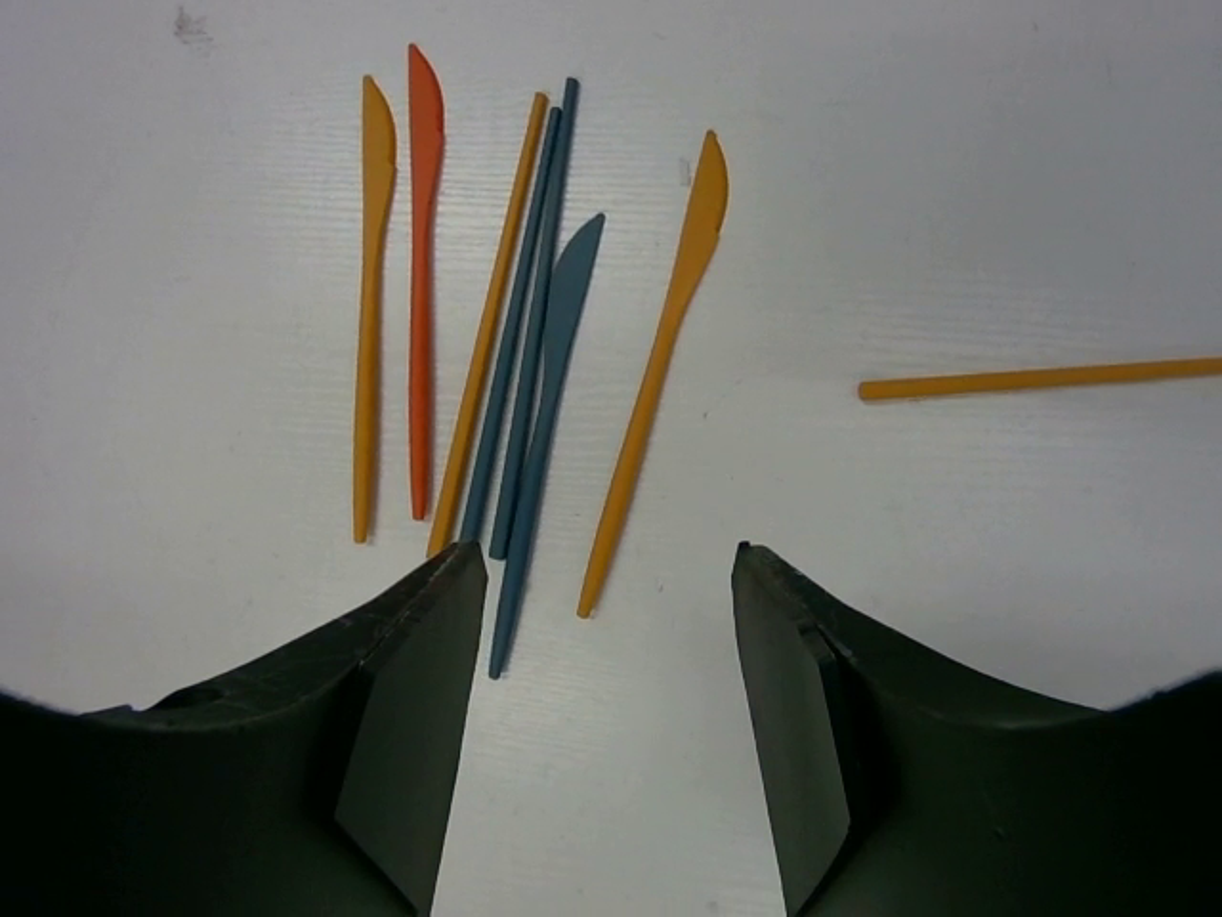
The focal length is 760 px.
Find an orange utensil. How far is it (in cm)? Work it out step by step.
Pixel: (426, 109)
Opposite edges: (425, 58), (427, 499)
Span in the image = sqrt((427 - 425)^2 + (499 - 58)^2) = 441 px
Physical span: about 17.5 cm
Distance from the camera = focal length * physical span / span in the image = 760 * 17.5 / 441 = 30.2 cm
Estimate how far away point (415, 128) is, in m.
0.296
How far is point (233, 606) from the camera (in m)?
0.332
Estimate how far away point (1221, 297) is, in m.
0.246
